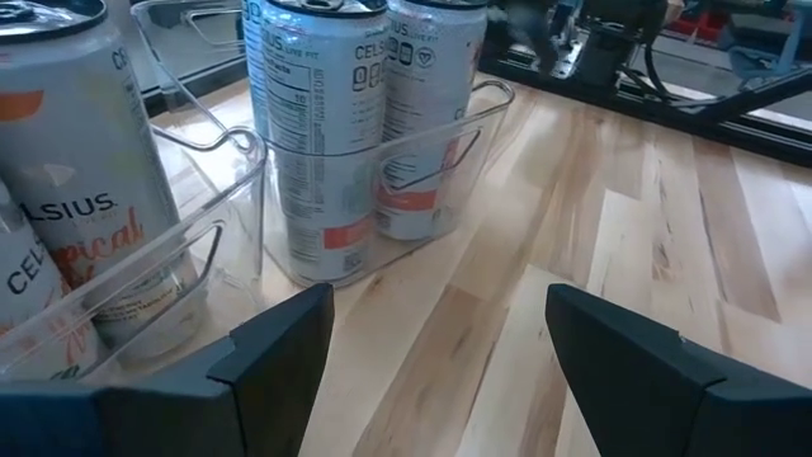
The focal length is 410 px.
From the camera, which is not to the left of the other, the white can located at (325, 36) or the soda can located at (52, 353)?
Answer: the white can
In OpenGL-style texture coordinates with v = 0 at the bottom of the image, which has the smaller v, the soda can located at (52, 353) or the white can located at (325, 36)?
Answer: the soda can
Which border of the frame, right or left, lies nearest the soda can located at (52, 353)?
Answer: left
